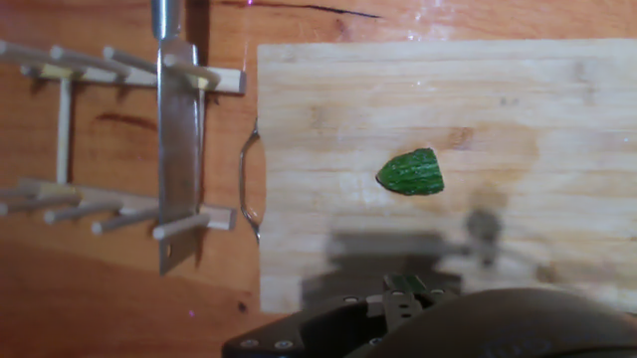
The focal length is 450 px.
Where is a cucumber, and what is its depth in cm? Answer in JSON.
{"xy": [410, 175], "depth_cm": 35.9}
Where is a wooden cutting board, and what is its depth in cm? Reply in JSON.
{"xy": [519, 107], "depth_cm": 37.8}
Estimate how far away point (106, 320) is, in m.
0.449
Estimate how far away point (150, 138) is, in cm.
43.5
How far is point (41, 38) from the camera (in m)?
0.440
